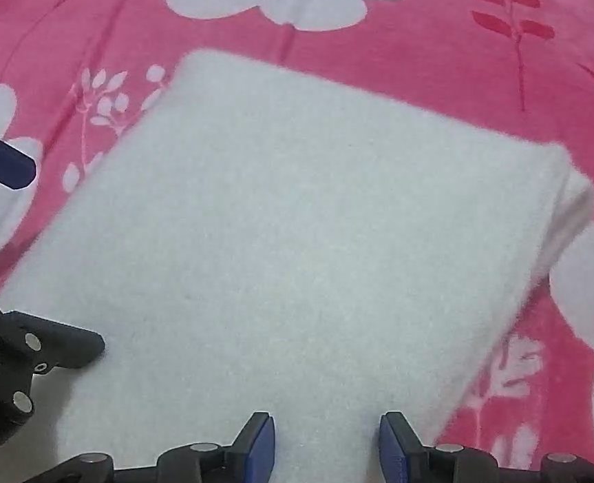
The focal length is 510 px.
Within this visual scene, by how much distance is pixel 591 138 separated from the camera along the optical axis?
15.36 inches

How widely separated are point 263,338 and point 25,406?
86 mm

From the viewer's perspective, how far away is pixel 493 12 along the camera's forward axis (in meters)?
0.508

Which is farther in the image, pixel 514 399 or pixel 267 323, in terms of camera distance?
pixel 514 399

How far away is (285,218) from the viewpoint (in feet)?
0.692

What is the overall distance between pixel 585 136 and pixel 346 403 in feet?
1.163

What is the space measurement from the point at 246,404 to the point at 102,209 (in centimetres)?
12.1

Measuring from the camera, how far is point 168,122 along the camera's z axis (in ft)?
0.861

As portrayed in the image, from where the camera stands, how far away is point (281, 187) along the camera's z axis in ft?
0.724

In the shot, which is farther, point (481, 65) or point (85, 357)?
point (481, 65)

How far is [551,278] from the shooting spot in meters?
0.292

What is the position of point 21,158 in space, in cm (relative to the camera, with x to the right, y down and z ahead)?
(-13.6, -4.4, 22.8)

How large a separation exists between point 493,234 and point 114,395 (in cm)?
15.8

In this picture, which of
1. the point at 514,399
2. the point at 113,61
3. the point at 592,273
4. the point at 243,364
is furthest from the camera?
the point at 113,61

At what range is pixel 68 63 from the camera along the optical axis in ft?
1.200

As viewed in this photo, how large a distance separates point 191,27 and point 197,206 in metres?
0.250

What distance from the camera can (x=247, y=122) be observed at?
0.816ft

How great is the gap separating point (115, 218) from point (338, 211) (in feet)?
0.331

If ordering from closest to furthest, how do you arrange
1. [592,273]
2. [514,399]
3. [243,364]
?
[243,364], [514,399], [592,273]

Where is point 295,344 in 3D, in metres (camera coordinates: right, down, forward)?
(-0.001, 0.036, 0.178)

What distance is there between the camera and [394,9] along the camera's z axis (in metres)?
0.465

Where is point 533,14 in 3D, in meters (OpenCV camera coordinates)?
(0.275, -0.280, 0.528)

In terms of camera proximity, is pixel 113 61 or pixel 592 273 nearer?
pixel 592 273
